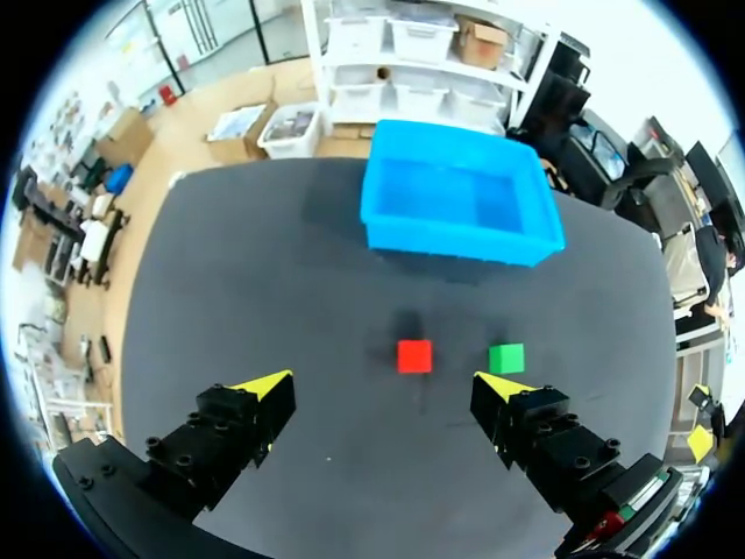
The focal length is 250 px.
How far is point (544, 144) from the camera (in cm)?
86.3
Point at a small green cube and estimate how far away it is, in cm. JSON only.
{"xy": [505, 358], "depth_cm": 22.4}
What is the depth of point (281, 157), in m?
1.190
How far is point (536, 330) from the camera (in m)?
0.262
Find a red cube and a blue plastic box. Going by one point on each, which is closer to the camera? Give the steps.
Red cube: at (414, 352), depth ≈ 22.5 cm
Blue plastic box: at (448, 191), depth ≈ 31.6 cm
Comparison: 22.5 < 31.6
Closer: red cube
